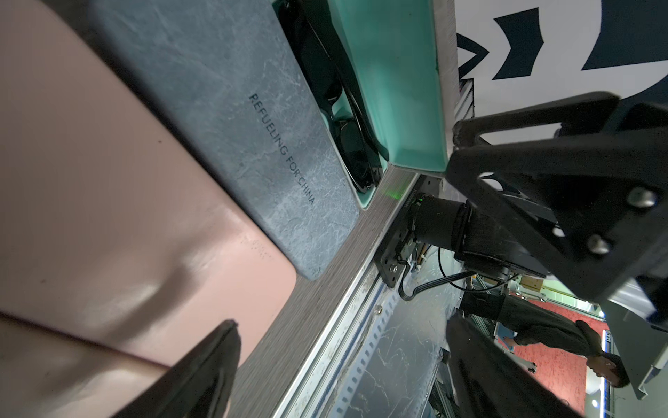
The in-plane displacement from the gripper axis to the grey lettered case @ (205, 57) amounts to 2 in left and 4 in up.
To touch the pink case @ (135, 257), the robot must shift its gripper 3 in left, 1 in up and 0 in forward.
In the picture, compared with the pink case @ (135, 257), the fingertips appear lower.
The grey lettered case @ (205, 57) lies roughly 5 in from the fingertips.
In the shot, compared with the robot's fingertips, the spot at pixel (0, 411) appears lower.
